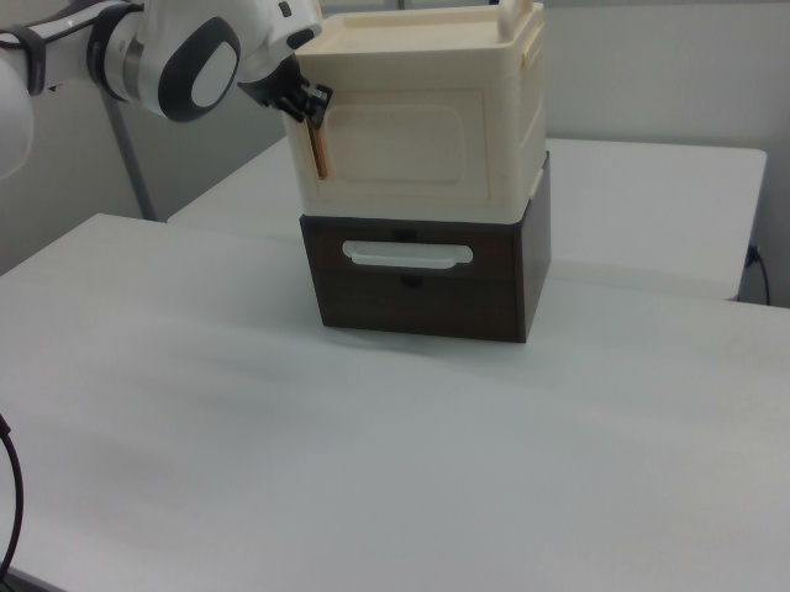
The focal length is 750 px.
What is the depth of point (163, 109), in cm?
76.4
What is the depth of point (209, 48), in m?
0.749
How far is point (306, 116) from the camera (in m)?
1.010
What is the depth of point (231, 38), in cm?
77.0
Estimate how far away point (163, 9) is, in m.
0.728
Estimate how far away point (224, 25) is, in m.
0.761
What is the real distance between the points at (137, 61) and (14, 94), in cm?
18.0
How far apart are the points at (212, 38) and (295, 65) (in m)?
0.179
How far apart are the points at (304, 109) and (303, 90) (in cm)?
4.7
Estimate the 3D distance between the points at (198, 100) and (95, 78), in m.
0.120
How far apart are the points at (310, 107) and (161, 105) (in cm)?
28.3
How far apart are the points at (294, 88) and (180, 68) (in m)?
0.212
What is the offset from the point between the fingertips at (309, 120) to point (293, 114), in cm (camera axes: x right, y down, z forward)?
-2.0, -0.4, -2.1
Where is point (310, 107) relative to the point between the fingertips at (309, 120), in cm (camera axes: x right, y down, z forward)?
0.8, -0.4, -5.5
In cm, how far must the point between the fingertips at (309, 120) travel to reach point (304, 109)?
6.9
